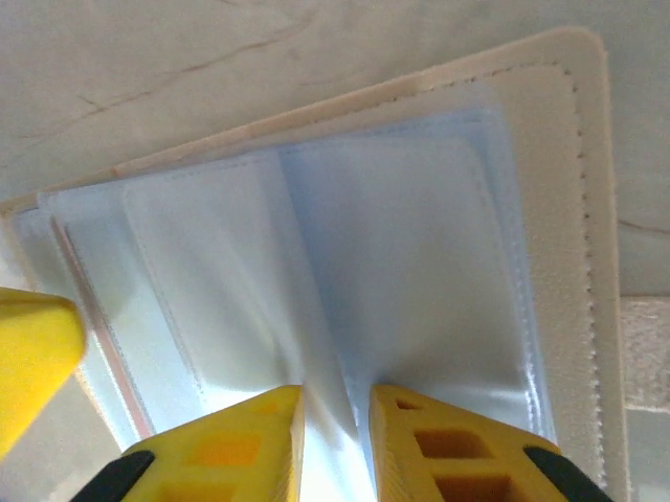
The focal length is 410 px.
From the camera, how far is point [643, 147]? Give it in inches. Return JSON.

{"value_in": 2.2}

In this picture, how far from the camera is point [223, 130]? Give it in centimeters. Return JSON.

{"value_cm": 8.6}

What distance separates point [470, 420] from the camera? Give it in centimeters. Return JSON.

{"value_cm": 7.2}

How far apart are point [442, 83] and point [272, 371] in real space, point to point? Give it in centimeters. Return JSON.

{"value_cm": 7.4}

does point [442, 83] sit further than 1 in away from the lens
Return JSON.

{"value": true}

